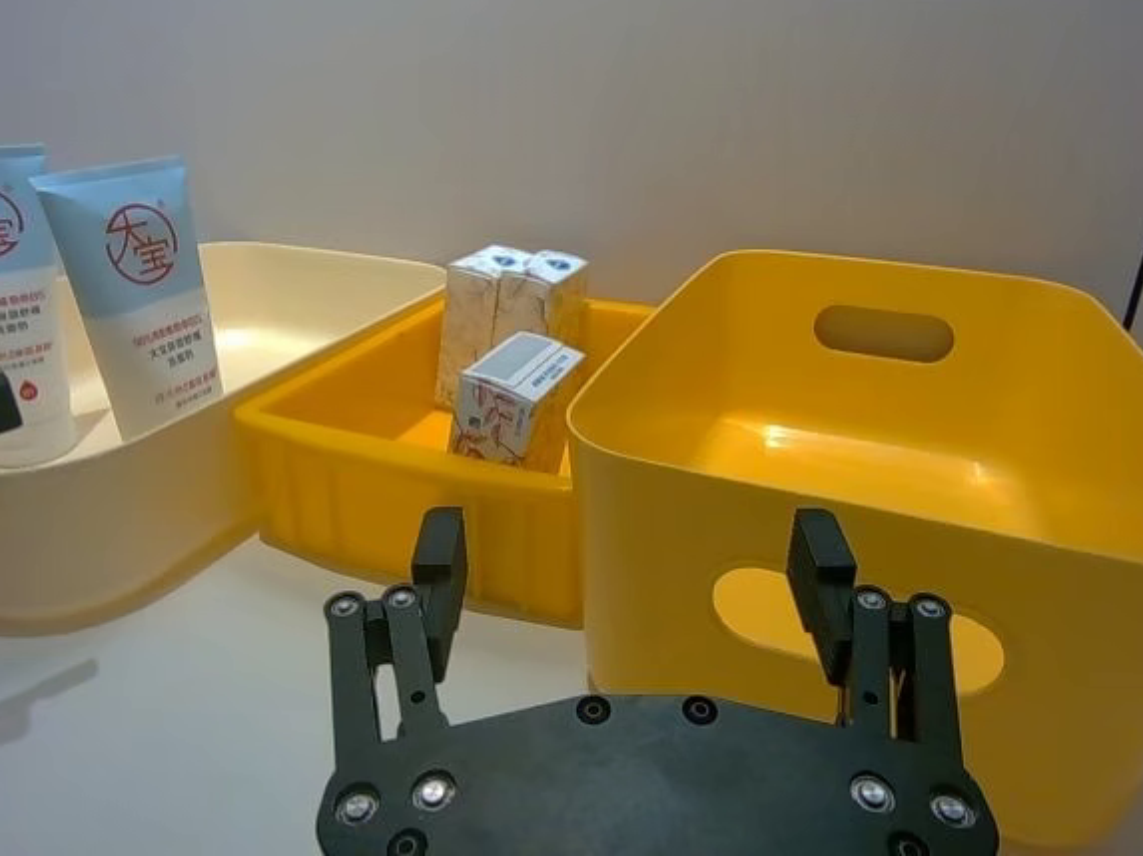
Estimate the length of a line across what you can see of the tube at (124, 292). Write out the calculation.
Actual span ≈ 6.1 cm
Opposite edges: (80, 308), (201, 266)
Apparent span = √((201 - 80)² + (308 - 266)²) = 128 px
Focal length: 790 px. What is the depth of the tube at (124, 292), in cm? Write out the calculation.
Distance from the camera = focal length × actual span / apparent span = 790 × 6.1 / 128 = 37.6 cm
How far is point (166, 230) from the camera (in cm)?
38.0
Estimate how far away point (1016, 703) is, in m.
0.220
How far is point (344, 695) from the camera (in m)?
0.136
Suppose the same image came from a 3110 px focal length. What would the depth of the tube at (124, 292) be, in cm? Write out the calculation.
Distance from the camera = focal length × actual span / apparent span = 3110 × 6.1 / 128 = 148.2 cm
